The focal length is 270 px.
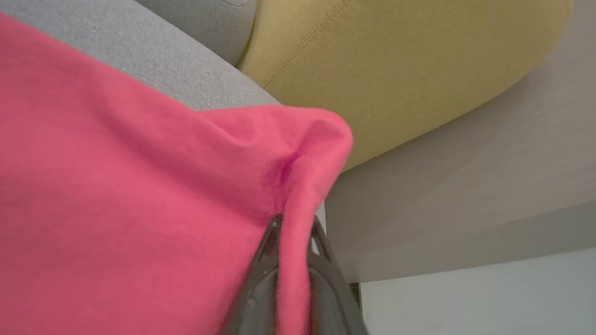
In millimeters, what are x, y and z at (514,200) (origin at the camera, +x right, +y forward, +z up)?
(307, 376, -47)

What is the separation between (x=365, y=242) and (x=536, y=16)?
0.41 m

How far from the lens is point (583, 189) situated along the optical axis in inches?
12.60

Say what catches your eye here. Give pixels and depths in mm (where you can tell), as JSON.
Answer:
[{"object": "grey seat", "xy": [159, 43]}, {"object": "yellow cushion", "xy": [404, 53], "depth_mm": 358}, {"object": "pale wall", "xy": [485, 173], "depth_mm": 411}, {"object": "garment", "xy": [105, 200]}]

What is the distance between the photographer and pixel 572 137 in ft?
1.15

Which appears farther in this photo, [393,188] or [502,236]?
[393,188]

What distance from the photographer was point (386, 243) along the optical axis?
48.6cm

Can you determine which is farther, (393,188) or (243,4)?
(393,188)

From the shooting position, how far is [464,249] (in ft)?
1.51

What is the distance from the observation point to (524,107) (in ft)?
1.32

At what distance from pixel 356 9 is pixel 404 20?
2.23 inches

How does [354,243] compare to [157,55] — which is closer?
[157,55]

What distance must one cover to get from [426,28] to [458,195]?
0.25 metres

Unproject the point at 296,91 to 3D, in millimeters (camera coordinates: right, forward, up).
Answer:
(-3, 414, 112)

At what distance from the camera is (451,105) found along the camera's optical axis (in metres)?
0.43

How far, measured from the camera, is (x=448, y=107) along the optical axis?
43.1cm

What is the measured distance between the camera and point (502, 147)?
0.41m

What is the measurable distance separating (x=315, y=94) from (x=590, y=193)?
14.51 inches
